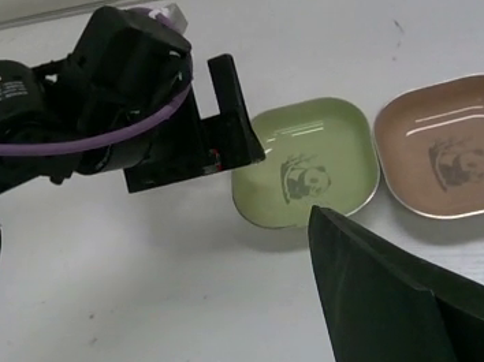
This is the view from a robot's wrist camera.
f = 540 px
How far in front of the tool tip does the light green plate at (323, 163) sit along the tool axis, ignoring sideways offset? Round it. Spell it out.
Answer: Twenty-seven centimetres
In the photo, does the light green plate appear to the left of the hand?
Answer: No
